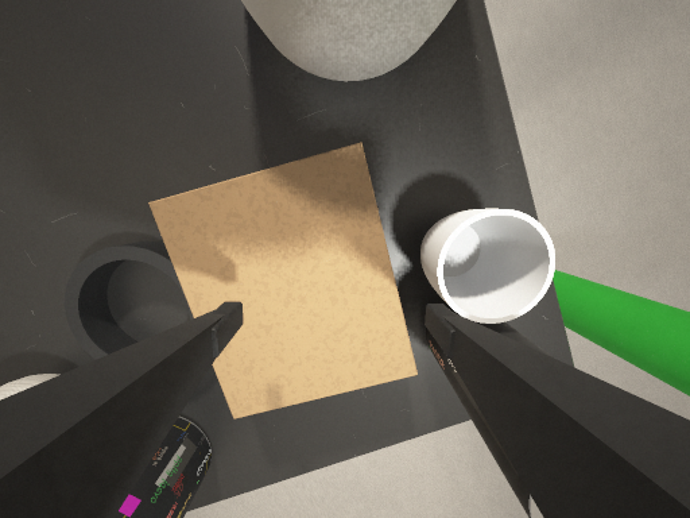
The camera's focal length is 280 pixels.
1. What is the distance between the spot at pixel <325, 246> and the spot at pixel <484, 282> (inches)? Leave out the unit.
4.4
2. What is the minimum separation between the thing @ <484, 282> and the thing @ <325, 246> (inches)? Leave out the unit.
0.8
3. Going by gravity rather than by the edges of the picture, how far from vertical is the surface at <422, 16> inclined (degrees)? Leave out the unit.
3
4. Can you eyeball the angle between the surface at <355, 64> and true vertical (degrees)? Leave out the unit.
5
